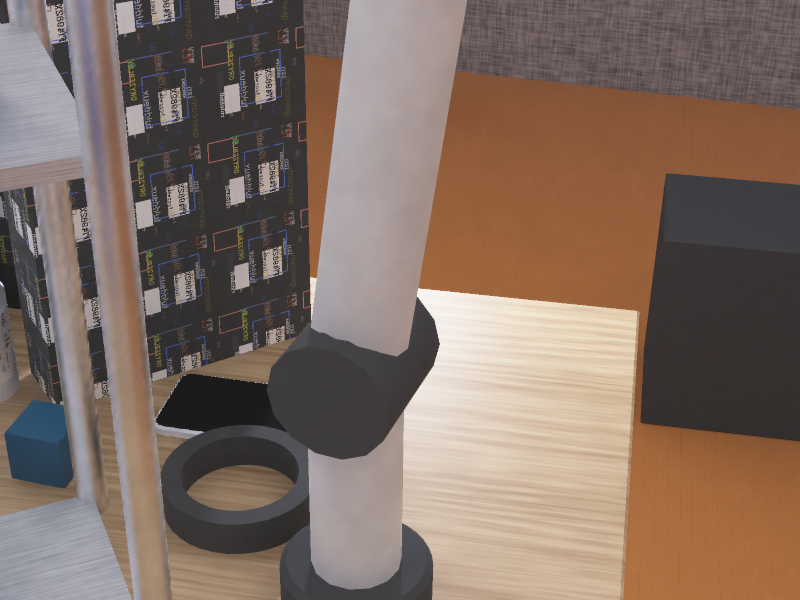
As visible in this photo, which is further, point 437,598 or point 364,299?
point 437,598

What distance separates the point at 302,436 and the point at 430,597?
150 mm

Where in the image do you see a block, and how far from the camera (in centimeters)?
(40,445), 90.0 centimeters

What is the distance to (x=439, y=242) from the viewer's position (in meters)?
2.59

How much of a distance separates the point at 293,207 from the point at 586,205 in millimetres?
1771

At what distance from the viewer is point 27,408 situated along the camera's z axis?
36.43 inches

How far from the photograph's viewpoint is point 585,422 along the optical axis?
985 millimetres

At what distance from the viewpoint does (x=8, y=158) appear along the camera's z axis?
0.59m

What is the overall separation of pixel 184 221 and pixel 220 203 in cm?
2.9

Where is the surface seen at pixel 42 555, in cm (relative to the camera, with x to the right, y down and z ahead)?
(-21.8, 15.6, 84.6)

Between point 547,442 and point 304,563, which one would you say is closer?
point 304,563

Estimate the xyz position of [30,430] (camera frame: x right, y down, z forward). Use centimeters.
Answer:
(-24.1, 8.5, 90.5)

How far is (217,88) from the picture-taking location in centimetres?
93.6

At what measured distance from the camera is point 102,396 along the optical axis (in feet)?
3.29

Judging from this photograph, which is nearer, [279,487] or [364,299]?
[364,299]

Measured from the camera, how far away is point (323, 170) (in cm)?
284.2

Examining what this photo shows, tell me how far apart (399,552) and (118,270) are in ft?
0.90

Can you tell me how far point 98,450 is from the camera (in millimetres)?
872
